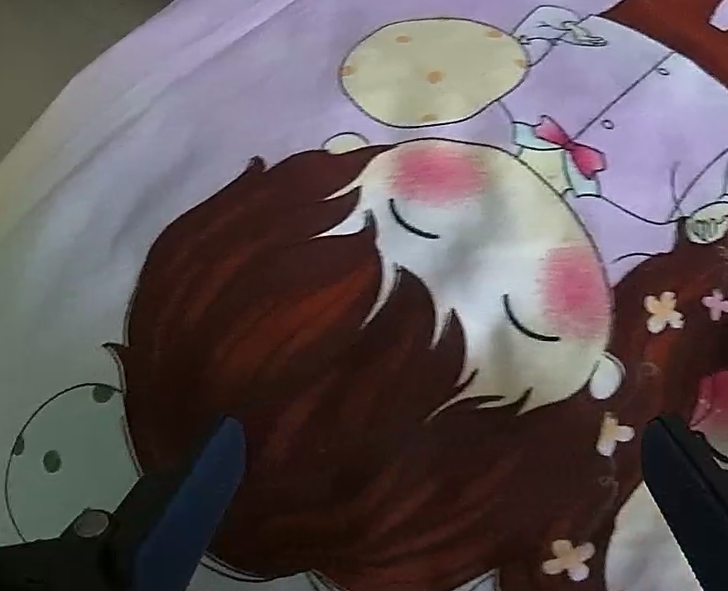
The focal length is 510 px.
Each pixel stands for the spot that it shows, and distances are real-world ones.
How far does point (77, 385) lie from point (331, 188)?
0.101m

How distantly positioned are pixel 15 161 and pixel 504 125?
207mm

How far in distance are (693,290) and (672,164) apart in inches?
1.79

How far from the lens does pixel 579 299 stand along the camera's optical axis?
0.450 feet

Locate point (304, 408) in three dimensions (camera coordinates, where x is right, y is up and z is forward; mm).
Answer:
(-16, -30, 133)

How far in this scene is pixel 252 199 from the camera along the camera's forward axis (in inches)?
6.15

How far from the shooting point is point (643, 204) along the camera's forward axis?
14.2cm

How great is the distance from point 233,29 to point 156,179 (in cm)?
8.0

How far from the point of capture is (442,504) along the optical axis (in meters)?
0.124

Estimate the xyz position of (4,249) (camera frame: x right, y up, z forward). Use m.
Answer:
(-0.145, 0.016, 0.166)

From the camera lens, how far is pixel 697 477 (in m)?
0.076

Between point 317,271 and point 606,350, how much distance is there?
8.6 centimetres

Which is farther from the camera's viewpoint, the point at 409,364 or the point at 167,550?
the point at 409,364

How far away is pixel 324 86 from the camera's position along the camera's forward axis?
171 millimetres

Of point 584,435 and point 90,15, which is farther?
point 90,15

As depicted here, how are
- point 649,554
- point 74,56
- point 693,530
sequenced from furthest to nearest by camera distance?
point 74,56
point 649,554
point 693,530

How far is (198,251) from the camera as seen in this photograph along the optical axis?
152mm

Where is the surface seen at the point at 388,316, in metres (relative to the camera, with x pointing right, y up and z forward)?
(0.007, -0.006, 0.141)

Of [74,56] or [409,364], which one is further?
[74,56]

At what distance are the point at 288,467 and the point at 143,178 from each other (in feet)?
0.365

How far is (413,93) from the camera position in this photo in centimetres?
16.3

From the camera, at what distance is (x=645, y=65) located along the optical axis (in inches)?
6.29

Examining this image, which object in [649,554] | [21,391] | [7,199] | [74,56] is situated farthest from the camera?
[74,56]
